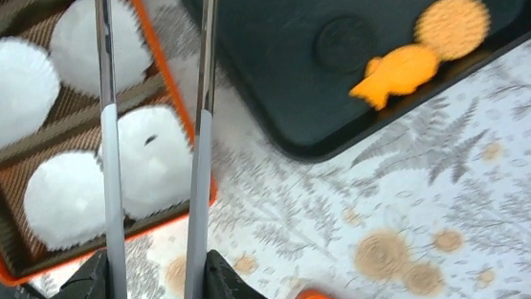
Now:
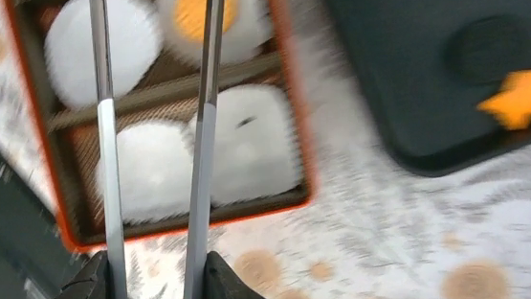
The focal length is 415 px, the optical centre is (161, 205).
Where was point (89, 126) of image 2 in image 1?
[11, 166]
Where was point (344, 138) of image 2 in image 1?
[241, 140]
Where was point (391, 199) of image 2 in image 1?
[293, 188]
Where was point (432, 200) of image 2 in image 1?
[328, 183]
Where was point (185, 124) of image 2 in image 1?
[95, 151]
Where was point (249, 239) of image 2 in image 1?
[174, 246]
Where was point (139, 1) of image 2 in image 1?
[33, 48]
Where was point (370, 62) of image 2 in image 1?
[249, 69]
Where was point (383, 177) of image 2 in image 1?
[281, 169]
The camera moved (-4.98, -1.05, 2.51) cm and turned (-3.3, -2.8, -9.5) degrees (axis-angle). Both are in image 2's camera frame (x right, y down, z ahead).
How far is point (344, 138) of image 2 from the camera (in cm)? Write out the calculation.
In image 1: (241, 140)
Lens distortion: small
Corrected for the turn = (241, 140) rotated by (3.3, 2.8, 9.5) degrees = (275, 131)
Parallax in x = 275 - 344 = -69 px
Pixels from centre = 275 - 161 = 114 px
Depth = (focal length · move right - pixels from centre · move ahead) / parallax = (415 · (-4.98) - 114 · 2.51) / (-69) = (-2066.7 - 286.14) / (-69) = -2352.84 / (-69) = 34.1 cm
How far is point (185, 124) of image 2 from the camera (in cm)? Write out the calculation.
In image 1: (95, 151)
Lens distortion: small
Corrected for the turn = (95, 151) rotated by (3.3, 2.8, 9.5) degrees = (127, 118)
Parallax in x = 127 - 185 = -58 px
Pixels from centre = 127 - 161 = -34 px
Depth = (focal length · move right - pixels from centre · move ahead) / parallax = (415 · (-4.98) - (-34) · 2.51) / (-58) = (-2066.7 - (-85.34)) / (-58) = -1981.36 / (-58) = 34.2 cm
